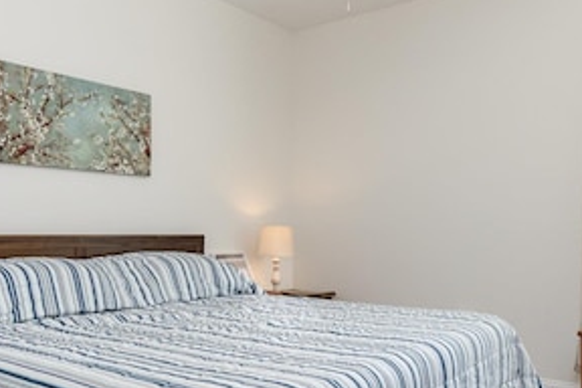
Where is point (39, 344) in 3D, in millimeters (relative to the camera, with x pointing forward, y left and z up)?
(2136, 917, -550)

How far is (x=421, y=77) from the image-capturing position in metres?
4.56

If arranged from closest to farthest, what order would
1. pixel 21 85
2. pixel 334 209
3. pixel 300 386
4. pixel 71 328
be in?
pixel 300 386 < pixel 71 328 < pixel 21 85 < pixel 334 209

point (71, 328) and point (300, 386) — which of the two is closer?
point (300, 386)

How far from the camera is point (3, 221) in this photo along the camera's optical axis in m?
3.16

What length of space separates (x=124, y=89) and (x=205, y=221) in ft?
3.63

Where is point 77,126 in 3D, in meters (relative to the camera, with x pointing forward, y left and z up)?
(3.53, 1.26, 0.39)

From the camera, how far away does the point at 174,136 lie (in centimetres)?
419

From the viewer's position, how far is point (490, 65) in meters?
4.26

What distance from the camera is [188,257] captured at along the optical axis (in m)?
3.66

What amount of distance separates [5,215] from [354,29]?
3.05m

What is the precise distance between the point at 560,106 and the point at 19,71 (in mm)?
3257

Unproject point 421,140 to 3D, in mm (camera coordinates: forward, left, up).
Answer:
(4524, -949, 383)

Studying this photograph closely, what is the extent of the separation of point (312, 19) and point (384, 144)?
4.00ft

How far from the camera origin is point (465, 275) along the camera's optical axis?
168 inches

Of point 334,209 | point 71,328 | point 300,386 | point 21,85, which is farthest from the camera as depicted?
point 334,209

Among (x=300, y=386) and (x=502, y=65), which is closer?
(x=300, y=386)

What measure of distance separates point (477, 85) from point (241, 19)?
1.86 m

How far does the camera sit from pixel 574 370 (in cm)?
380

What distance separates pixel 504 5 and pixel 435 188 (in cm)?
131

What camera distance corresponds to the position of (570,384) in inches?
150

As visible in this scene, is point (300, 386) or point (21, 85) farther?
point (21, 85)

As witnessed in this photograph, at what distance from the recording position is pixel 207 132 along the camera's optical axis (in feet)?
14.6
